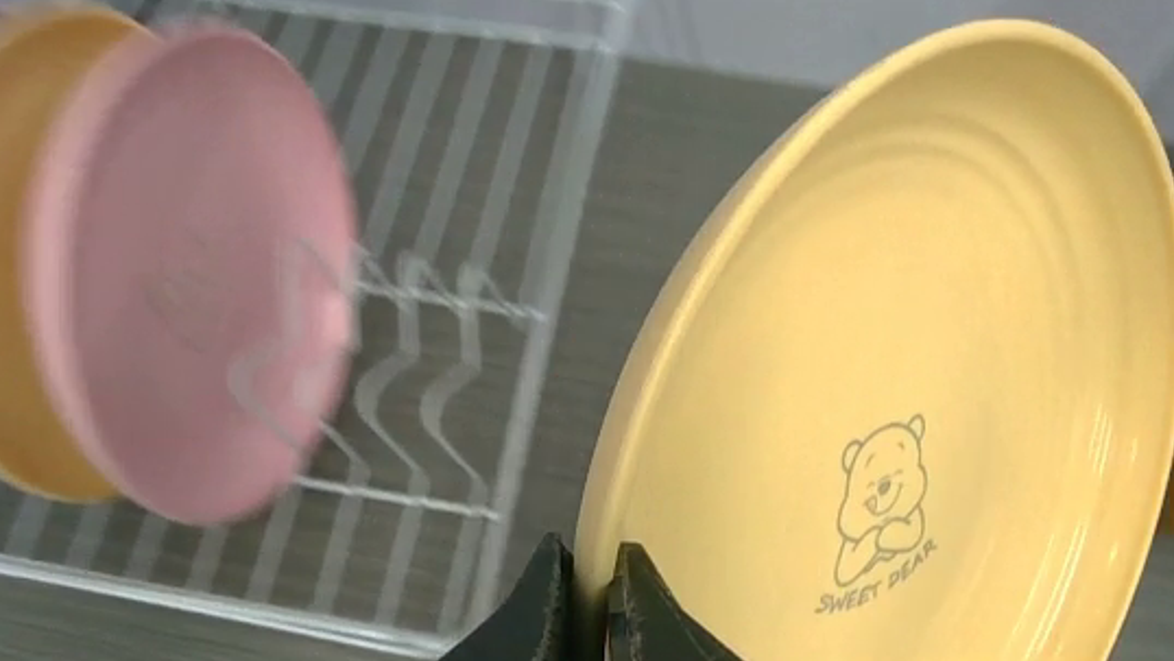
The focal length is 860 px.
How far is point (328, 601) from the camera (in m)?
0.414
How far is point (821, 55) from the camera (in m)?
0.513
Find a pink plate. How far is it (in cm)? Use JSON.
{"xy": [190, 219], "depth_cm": 34.9}
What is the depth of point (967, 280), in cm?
19.7
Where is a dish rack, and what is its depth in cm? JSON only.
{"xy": [459, 44], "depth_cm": 52.9}
